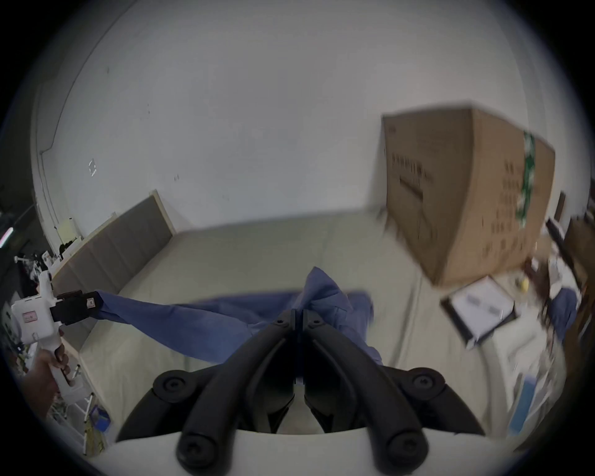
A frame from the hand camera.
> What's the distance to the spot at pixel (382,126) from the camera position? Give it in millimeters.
It's 674 millimeters away.
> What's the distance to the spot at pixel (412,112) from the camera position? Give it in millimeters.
It's 387 millimeters away.
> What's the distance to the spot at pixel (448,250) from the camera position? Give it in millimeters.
It's 335 millimeters away.
